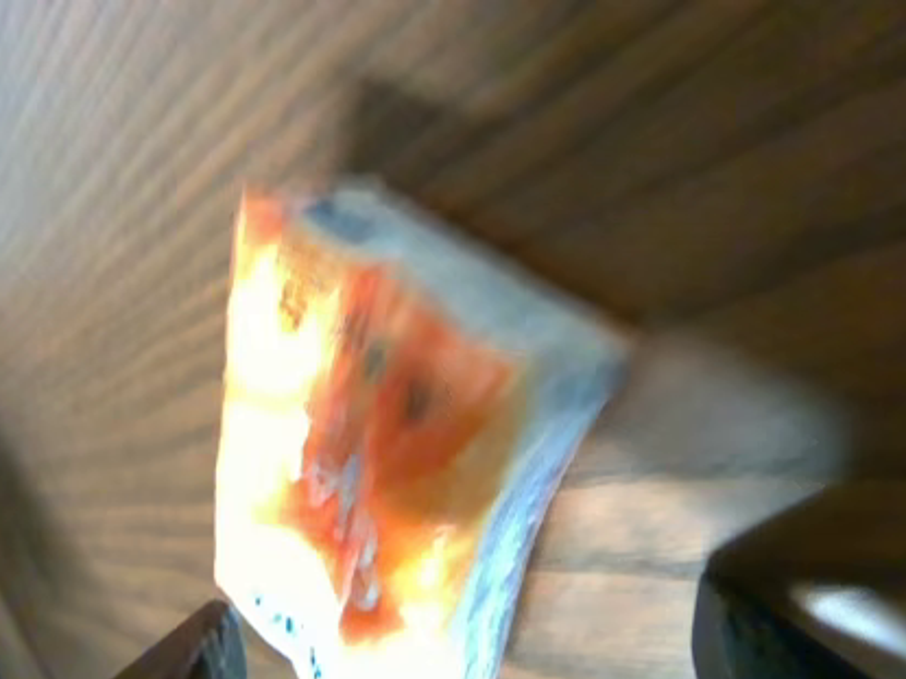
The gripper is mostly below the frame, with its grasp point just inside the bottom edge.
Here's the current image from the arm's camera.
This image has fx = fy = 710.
<question>in gripper-cam coordinates, is the packet at (x=420, y=374) an up move or a down move?</question>
<answer>up</answer>
